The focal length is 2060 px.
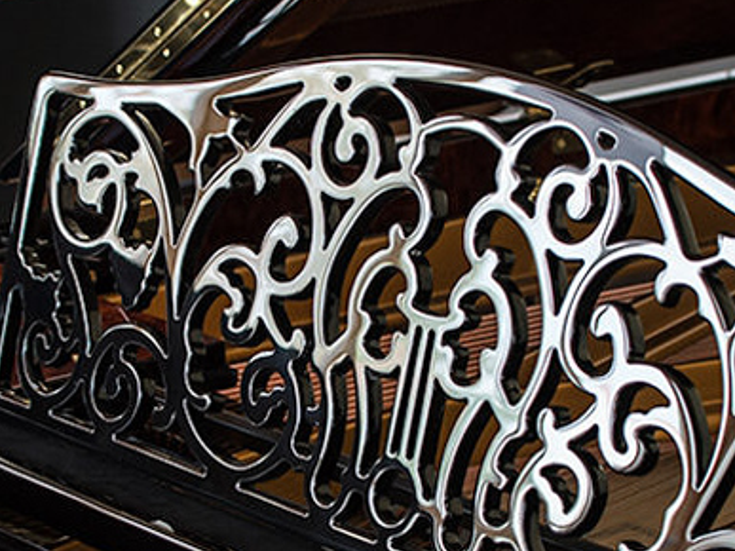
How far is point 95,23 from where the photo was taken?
4333 millimetres

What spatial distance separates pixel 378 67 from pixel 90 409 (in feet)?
1.37

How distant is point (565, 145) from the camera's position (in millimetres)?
2879

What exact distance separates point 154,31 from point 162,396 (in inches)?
18.9

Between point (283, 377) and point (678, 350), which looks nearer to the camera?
point (283, 377)

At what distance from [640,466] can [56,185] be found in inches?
25.4

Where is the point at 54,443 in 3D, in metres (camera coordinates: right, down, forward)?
(-0.28, 0.15, 1.80)

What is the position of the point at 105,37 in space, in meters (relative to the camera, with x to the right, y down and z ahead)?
(-0.55, -0.50, 4.35)

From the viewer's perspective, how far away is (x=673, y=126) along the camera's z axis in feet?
10.0

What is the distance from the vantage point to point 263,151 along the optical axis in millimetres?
1602

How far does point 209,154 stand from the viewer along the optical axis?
167 centimetres

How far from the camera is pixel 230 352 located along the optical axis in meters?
2.04

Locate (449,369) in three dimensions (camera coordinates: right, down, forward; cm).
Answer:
(6, 7, 147)

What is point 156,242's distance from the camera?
1.71 m

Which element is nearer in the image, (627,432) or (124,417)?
(627,432)

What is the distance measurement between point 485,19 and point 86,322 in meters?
1.03

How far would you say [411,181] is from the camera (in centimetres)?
150

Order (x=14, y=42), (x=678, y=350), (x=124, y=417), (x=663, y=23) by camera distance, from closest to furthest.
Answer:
(x=124, y=417)
(x=678, y=350)
(x=663, y=23)
(x=14, y=42)

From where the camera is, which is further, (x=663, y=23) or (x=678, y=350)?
(x=663, y=23)

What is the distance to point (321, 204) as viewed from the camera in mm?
1565

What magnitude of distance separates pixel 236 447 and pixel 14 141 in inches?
111

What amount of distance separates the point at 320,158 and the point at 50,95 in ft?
1.18

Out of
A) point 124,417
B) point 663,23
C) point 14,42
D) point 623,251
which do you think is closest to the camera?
point 623,251
